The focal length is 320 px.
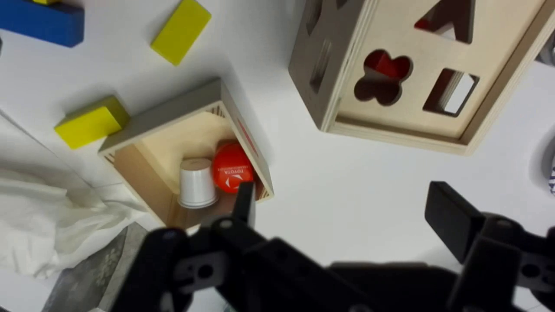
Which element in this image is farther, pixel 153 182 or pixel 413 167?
pixel 413 167

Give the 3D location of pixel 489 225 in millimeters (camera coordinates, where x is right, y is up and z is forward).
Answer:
(75, -24, 115)

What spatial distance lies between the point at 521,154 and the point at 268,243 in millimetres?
513

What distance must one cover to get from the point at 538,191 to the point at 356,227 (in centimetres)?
29.9

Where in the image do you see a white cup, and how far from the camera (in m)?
(196, 184), 0.355 m

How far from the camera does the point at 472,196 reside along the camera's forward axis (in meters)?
0.494

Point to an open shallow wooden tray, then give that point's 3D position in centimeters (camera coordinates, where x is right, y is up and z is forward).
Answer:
(236, 123), at (-4.4, 3.4, 31.8)

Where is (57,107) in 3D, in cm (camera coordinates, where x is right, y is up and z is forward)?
(-23.1, 5.2, 33.0)

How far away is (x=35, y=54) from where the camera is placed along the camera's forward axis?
0.302 meters

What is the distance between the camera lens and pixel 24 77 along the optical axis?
311 millimetres

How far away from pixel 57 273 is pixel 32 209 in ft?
0.538

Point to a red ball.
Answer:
(232, 162)

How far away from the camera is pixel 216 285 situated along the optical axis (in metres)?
0.117

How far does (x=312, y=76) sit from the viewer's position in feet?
0.872

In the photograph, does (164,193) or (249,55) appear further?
(164,193)

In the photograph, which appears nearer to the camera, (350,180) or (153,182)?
(153,182)

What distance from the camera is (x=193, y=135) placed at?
36.9 cm

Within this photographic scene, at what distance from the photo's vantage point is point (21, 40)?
293 millimetres

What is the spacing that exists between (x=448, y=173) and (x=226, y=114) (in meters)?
0.343

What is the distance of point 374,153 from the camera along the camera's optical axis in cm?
42.6
